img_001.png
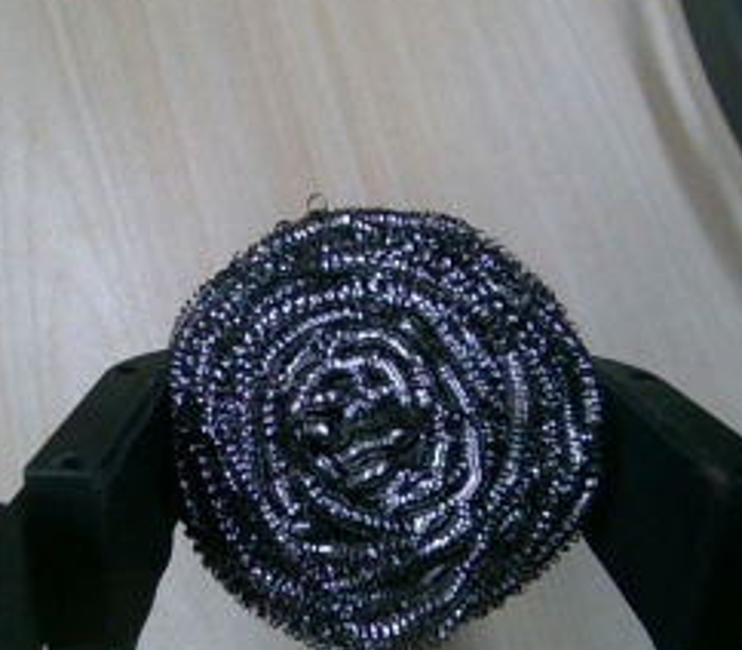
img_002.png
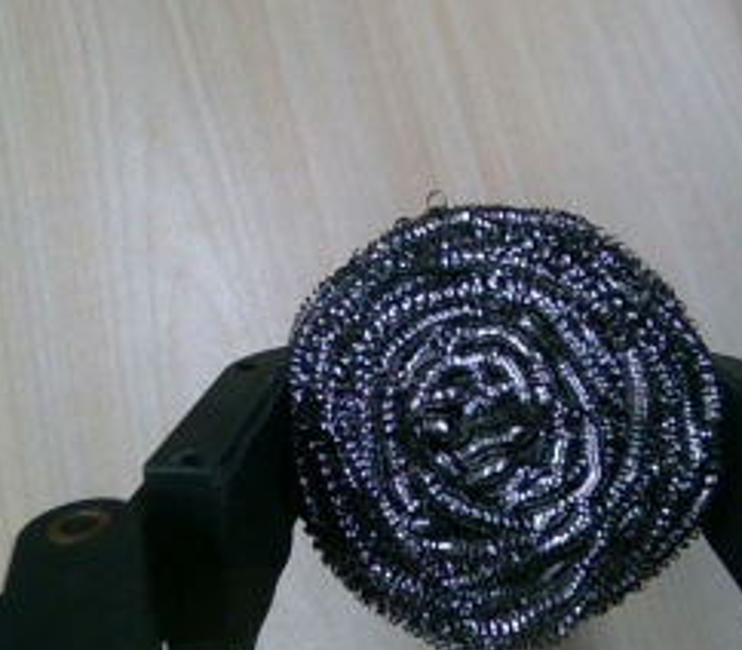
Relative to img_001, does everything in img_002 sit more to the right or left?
right
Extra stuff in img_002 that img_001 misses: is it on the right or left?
left
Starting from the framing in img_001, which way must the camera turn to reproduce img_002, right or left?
left
